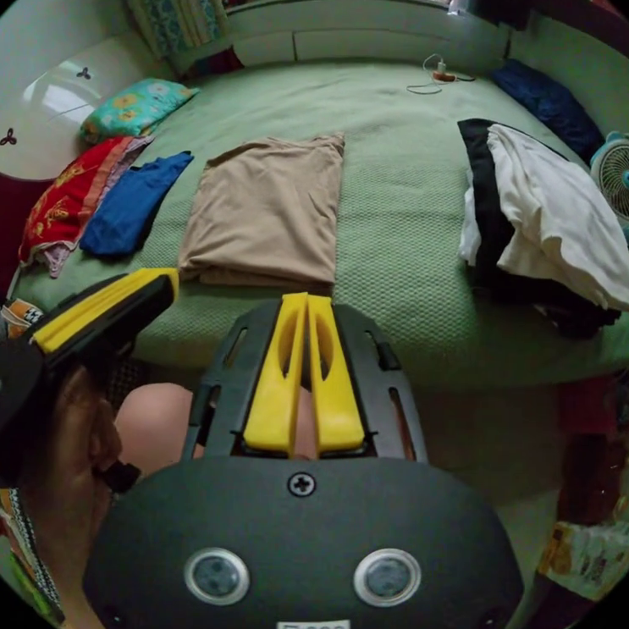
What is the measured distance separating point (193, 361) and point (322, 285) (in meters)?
0.268

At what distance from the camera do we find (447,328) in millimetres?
294

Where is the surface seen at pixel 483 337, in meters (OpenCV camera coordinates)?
(0.240, 0.034, 0.284)

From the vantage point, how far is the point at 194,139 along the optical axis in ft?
1.902

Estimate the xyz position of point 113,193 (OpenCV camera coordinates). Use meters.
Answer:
(-0.577, -0.340, 0.472)

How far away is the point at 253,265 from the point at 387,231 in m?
0.222

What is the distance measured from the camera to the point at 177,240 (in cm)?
41.9

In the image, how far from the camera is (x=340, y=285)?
337mm

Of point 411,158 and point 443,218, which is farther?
point 411,158

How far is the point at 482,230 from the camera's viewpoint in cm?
25.0

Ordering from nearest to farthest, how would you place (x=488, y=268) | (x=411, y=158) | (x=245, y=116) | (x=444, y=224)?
(x=488, y=268) → (x=444, y=224) → (x=411, y=158) → (x=245, y=116)

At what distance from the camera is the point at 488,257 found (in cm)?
24.5

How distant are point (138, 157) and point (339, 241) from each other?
886 millimetres

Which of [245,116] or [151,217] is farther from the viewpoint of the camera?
[245,116]

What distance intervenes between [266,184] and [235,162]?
4.77 inches

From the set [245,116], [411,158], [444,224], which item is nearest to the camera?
[444,224]

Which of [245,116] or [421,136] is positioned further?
[245,116]

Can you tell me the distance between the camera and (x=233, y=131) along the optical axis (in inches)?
21.76

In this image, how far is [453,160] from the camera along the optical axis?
0.404 meters

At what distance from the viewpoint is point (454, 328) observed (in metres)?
0.292

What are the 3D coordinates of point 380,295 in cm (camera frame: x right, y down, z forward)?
(9.3, -2.6, 32.2)

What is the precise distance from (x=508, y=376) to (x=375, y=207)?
0.357m

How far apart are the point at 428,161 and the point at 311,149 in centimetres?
25.9
